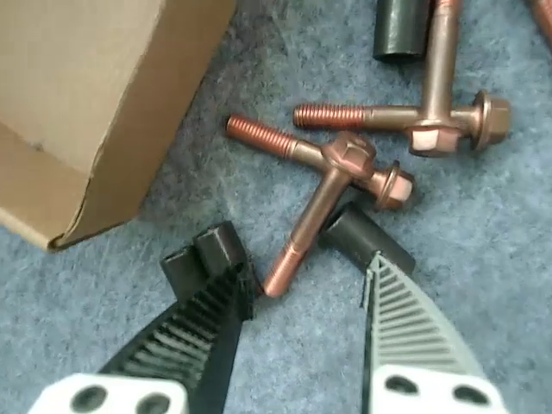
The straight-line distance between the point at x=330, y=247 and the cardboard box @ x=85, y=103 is 0.123 meters.
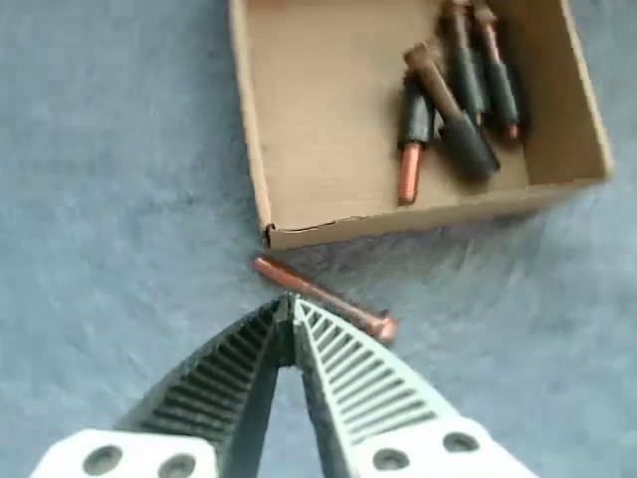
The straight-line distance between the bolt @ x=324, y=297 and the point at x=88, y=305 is 0.117 meters.
